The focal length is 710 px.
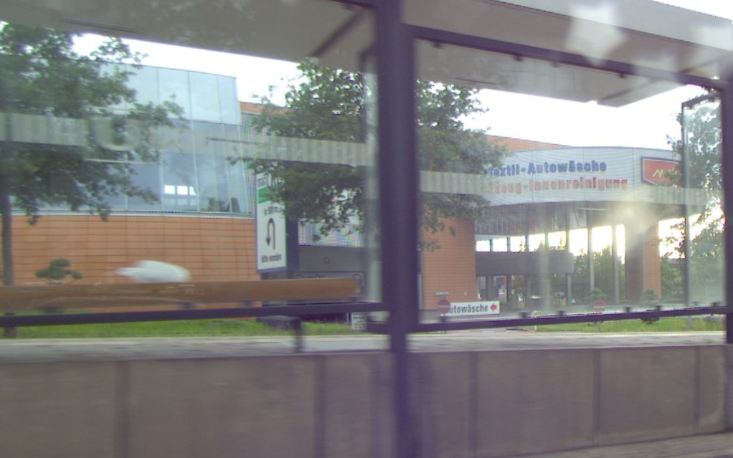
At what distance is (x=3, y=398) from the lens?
423 centimetres

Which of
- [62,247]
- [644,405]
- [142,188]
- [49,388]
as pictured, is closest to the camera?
[49,388]

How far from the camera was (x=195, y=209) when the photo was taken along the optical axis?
1396 inches

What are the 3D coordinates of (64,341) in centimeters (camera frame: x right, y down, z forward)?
(-228, 85, 586)

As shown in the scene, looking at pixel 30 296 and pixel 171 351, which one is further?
pixel 171 351

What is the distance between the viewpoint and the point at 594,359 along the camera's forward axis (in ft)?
18.8

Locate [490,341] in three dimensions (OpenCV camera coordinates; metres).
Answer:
(1.11, 0.96, 6.19)

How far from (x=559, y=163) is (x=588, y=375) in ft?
197

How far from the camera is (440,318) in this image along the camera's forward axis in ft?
17.1

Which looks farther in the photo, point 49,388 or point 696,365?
point 696,365

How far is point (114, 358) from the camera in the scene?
445cm

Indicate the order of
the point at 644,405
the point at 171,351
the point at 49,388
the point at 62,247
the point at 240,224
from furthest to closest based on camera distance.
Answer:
the point at 240,224 > the point at 62,247 > the point at 644,405 > the point at 171,351 > the point at 49,388

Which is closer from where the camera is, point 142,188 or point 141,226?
point 142,188

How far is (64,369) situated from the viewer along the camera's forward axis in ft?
14.3

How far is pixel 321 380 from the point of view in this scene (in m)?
4.87

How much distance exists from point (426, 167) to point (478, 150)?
808 inches

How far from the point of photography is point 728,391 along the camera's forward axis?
6.22 meters

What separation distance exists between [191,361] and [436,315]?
173 cm

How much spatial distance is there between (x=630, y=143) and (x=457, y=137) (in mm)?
41769

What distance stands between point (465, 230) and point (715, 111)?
65124 millimetres

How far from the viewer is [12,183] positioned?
23524 millimetres

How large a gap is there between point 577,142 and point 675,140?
92.3ft

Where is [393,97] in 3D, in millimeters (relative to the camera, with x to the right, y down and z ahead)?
(209, -902, 5195)
